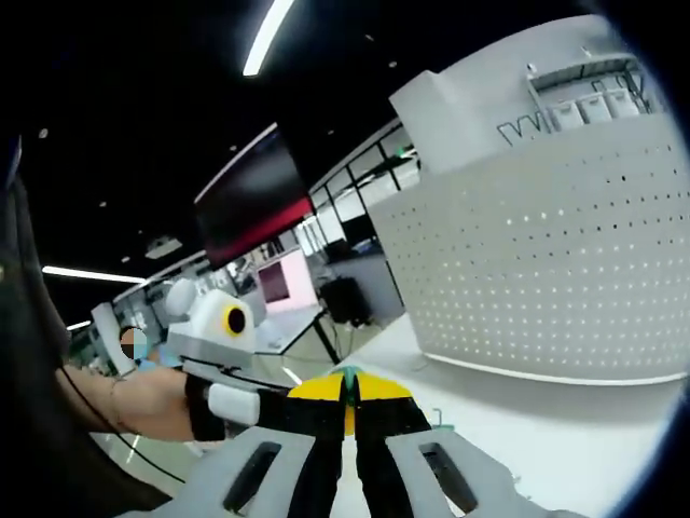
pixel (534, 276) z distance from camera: 0.8 feet
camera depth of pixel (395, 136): 11.2 feet
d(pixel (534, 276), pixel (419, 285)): 0.7 feet
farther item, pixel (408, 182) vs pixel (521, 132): pixel (408, 182)
